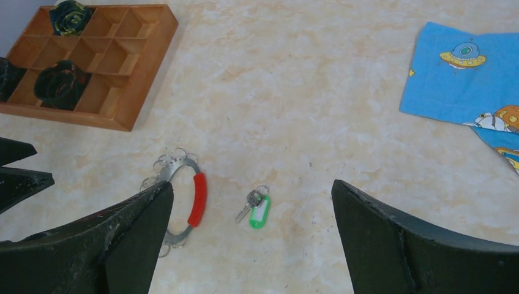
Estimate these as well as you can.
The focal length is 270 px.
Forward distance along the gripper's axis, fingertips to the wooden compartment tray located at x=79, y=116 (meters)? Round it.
0.26 m in the pointing direction.
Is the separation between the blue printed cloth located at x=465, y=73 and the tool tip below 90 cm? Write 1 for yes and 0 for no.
1
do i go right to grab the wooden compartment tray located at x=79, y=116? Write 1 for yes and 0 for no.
0
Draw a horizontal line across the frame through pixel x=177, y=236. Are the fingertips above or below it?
The fingertips appear above pixel x=177, y=236 in the frame.
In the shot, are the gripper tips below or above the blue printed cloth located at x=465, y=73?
In the shot, the gripper tips are below the blue printed cloth located at x=465, y=73.
